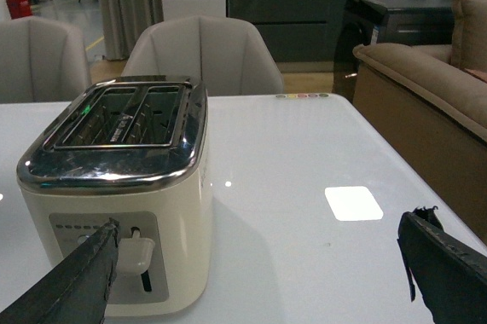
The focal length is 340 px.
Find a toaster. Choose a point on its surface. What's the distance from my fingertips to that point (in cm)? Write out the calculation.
Where the fingertips would meet: at (243, 224), depth ≈ 10.0 cm
Toaster: at (122, 156), depth ≈ 26.9 cm
Ahead = object depth − fingertip depth = 26.9 − 10.0 = 16.9 cm
Right of the fingertips ≈ -8.3 cm
Down from the fingertips ≈ -1.6 cm
Distance = √(ahead² + right² + down²) = √(16.9² + (-8.3)² + (-1.6)²) = 18.9 cm
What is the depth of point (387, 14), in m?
1.721
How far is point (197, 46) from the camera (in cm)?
104.1
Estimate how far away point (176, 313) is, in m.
0.360
